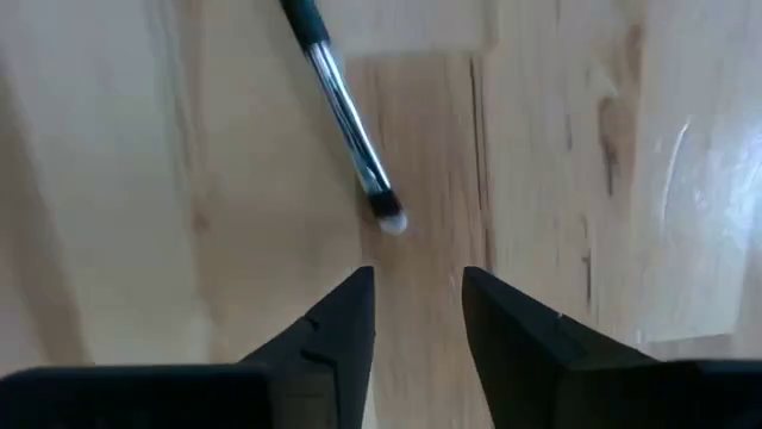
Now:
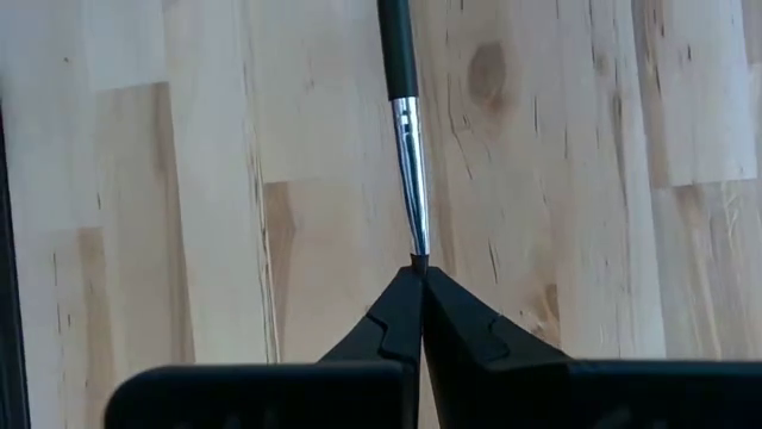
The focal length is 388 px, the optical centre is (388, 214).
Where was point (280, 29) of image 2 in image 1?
out of view
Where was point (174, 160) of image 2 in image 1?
out of view
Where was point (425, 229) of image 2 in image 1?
moved
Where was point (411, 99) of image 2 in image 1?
moved
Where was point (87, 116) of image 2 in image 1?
out of view
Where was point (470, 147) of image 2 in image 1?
out of view
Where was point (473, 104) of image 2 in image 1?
out of view
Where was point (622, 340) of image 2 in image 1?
[687, 121]
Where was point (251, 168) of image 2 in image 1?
out of view
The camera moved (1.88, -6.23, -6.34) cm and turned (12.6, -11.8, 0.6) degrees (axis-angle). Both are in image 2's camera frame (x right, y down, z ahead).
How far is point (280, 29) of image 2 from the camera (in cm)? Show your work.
Match in image 1: out of view, so can't triangulate
Depth by eye: about 18.7 cm
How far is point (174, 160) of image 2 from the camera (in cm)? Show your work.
Match in image 1: out of view, so can't triangulate
Depth by eye: about 19.3 cm
